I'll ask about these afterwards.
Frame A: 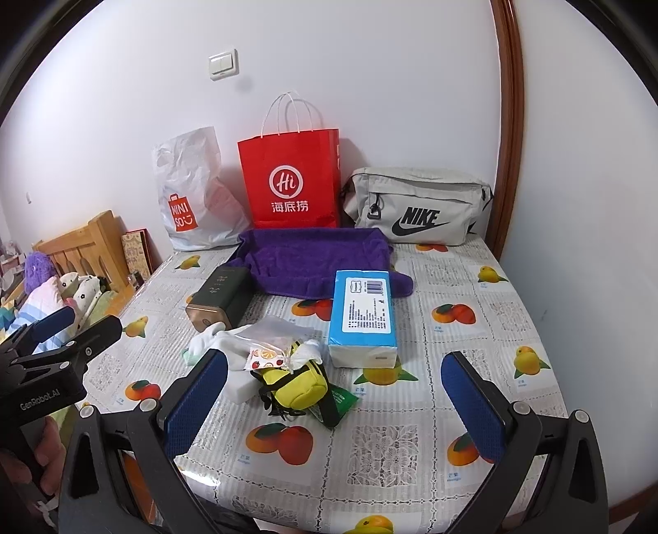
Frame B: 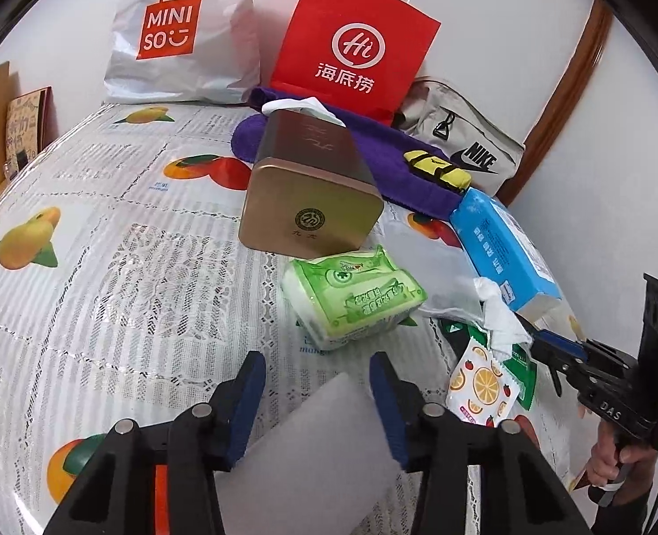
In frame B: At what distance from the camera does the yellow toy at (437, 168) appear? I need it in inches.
13.8 in, roughly.
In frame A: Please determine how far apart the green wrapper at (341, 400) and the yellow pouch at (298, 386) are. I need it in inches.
Roughly 2.4 in.
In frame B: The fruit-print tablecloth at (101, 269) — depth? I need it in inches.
Depth: 4.6 in.
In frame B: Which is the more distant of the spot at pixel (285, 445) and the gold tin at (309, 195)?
The gold tin at (309, 195) is farther.
